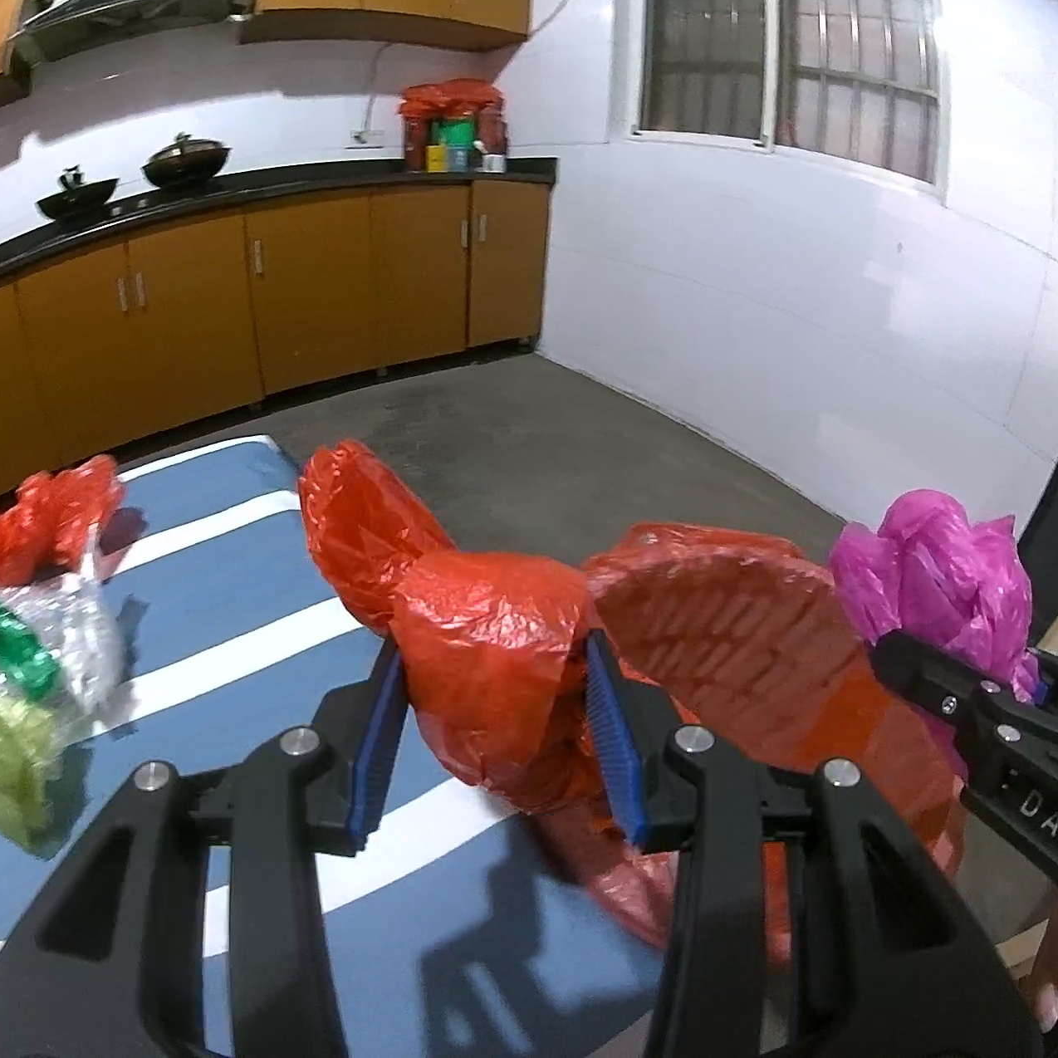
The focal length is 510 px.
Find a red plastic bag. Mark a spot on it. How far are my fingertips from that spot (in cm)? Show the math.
Where the fingertips would meet: at (497, 655), depth ≈ 13.1 cm
Red plastic bag: at (369, 527), depth ≈ 11.4 cm
Ahead = object depth - fingertip depth = 11.4 - 13.1 = -1.7 cm
Right of the fingertips ≈ -2.9 cm
Down from the fingertips ≈ -3.3 cm
Total distance = sqrt(ahead^2 + right^2 + down^2) = sqrt((-1.7)^2 + (-2.9)^2 + (-3.3)^2) = 4.7 cm
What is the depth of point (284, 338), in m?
1.476
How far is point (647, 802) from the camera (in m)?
0.063
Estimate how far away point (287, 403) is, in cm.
166.0
